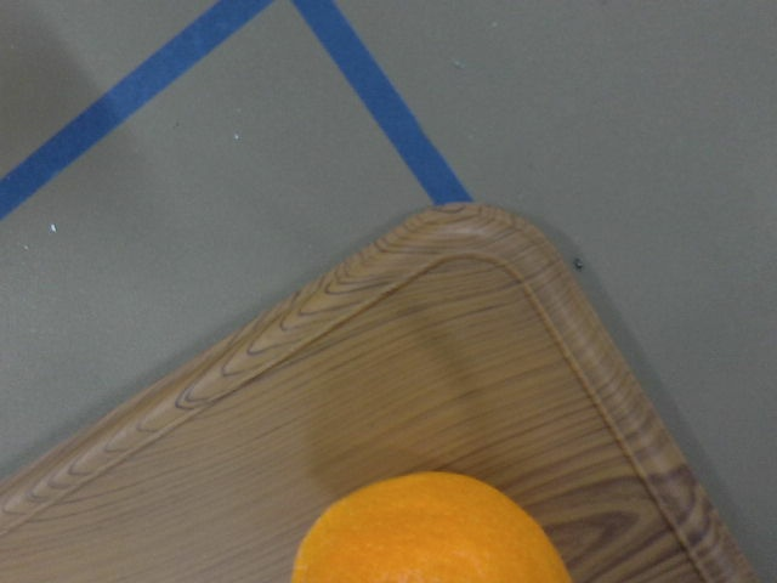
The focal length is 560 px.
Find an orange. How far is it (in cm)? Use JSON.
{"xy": [432, 535], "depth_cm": 12.4}
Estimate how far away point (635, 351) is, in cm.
16.9
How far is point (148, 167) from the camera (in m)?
0.175
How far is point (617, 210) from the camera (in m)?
0.166
